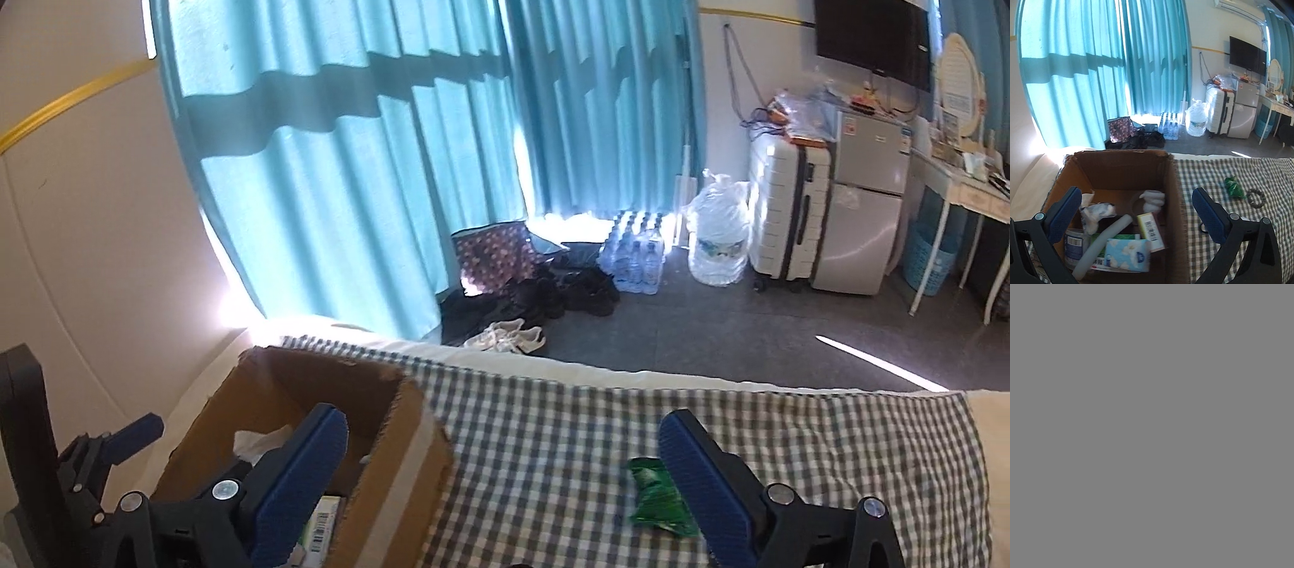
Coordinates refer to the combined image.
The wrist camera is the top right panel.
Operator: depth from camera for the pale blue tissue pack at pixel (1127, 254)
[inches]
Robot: Looks like 5.2 inches.
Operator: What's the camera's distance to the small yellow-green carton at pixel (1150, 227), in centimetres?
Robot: I'd estimate 18.1 centimetres.
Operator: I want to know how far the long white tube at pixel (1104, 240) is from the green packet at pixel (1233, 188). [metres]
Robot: Approximately 0.341 metres.
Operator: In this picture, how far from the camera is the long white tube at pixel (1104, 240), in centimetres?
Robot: 16.7 centimetres from the camera.
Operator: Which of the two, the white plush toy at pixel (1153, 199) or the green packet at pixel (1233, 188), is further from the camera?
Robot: It would be the green packet.
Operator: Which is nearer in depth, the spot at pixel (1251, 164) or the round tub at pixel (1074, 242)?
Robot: The round tub at pixel (1074, 242) is closest.
